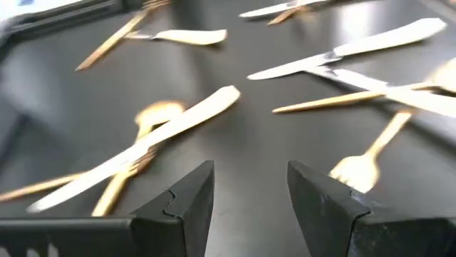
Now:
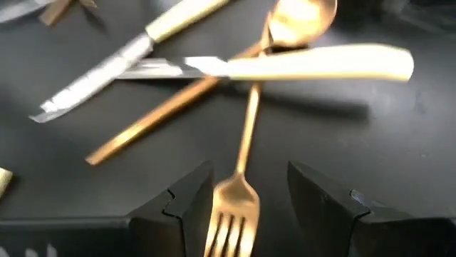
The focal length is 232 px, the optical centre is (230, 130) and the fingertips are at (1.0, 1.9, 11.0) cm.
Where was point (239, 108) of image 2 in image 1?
[381, 121]
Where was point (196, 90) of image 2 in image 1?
[355, 96]
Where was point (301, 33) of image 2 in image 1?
out of view
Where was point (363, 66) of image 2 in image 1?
out of view
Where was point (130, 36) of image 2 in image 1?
[321, 49]
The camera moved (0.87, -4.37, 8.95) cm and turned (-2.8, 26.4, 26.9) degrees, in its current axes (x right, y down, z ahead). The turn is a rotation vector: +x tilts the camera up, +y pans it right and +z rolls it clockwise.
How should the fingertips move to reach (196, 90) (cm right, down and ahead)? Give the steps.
Match in image 1: (355, 96)
Lens distortion: small
Corrected for the turn = (355, 96) rotated by (2.8, -26.4, -26.9) degrees = (214, 64)
Disparity in y = 64 − 90 = -26 px
Pixels from centre = 64 − 130 = -66 px
Depth = (focal length × move down − pixels from centre × move ahead) ÷ disparity = (232 × (-4.37) − (-66) × 8.95) ÷ (-26) = (-1013.84 − (-590.7)) ÷ (-26) = -423.14 ÷ (-26) = 16.3 cm
Right of the camera = (x − centre x) × depth ÷ focal length = (196 − 230) × 16.3 ÷ 232 = -2.4 cm
Down from the camera = (y − centre y) × depth ÷ focal length = (90 − 130) × 16.3 ÷ 232 = -2.8 cm
Offset = (right, down, depth) − fingertips = (-2.4, -2.8, 16.3) − (1.0, 1.9, 11.0) = (-3.4, -4.7, 5.3) cm
Between the fingers? no
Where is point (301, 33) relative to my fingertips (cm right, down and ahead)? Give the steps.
Match in image 1: out of view, so can't triangulate
Estimated depth ≈ 16.8 cm
Right of the camera = (x − centre x) × depth ÷ focal length = (301 − 230) × 16.8 ÷ 232 = 5.1 cm
Down from the camera = (y − centre y) × depth ÷ focal length = (33 − 130) × 16.8 ÷ 232 = -7.0 cm
Offset = (right, down, depth) − fingertips = (5.1, -7.0, 16.8) − (1.0, 1.9, 11.0) = (4.1, -8.9, 5.8) cm
Between the fingers? no
